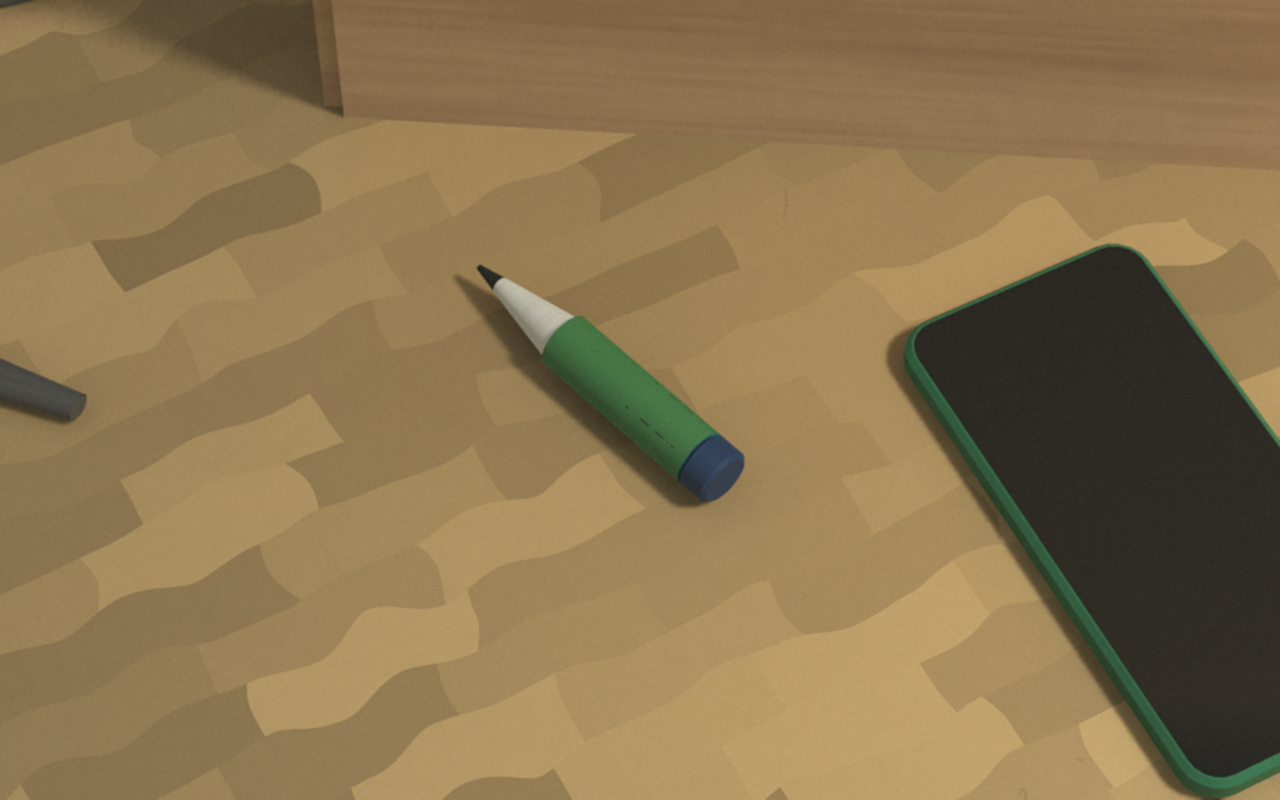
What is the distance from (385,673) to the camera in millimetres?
775

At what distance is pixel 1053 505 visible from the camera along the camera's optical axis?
0.79m

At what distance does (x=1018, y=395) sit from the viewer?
80.8 centimetres

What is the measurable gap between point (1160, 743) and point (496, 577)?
15.9 cm

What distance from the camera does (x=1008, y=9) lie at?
2.654 feet

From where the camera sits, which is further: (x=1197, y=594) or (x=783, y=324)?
(x=783, y=324)

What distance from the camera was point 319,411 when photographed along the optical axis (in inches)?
32.03

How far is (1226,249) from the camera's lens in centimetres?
84.2

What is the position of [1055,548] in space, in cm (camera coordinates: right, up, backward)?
(9.8, -3.5, -78.5)

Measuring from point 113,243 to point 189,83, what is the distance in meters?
0.05

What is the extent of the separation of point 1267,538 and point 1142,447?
37 mm

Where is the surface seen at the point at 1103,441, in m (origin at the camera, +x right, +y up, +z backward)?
(0.111, -0.010, -0.801)

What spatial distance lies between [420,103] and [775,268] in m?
0.10

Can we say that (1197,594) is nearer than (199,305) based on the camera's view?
Yes

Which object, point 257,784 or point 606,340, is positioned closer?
point 257,784

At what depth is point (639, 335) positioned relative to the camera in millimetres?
826

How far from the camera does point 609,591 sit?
787mm
